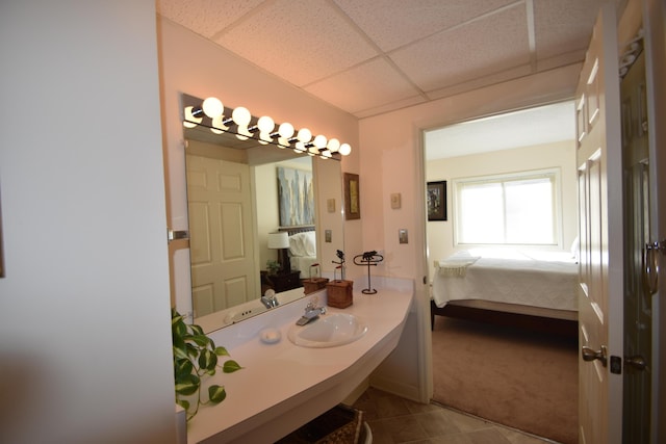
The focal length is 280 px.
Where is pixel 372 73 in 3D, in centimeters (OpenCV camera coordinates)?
(21, -82, 154)

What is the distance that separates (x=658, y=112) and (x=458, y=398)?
2.09 meters

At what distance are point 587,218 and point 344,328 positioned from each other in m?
1.23

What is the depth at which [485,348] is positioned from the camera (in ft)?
9.39

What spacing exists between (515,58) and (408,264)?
4.50 ft

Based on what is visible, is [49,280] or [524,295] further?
[524,295]

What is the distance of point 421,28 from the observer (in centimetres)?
119

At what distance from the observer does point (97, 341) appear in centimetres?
49

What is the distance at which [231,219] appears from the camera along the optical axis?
4.45 ft

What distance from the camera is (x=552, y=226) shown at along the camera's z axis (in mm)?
4375

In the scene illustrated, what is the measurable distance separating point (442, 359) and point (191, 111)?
2.86 m

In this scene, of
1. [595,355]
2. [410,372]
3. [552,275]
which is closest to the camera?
[595,355]

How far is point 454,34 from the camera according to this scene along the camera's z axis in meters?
1.23

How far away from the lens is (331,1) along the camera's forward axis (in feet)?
3.35

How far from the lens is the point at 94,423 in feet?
1.59

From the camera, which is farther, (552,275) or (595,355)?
(552,275)

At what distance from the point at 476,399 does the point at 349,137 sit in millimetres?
2182

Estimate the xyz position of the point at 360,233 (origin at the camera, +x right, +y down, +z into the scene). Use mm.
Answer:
(220, 92, 2236)

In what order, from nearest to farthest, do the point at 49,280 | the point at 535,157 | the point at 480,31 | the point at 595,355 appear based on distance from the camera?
the point at 49,280 → the point at 595,355 → the point at 480,31 → the point at 535,157

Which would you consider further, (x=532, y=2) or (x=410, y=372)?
(x=410, y=372)

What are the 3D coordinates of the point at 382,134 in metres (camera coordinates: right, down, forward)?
(0.38, -0.67, 2.14)

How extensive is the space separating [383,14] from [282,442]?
190cm

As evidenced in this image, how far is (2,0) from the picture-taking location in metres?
0.41
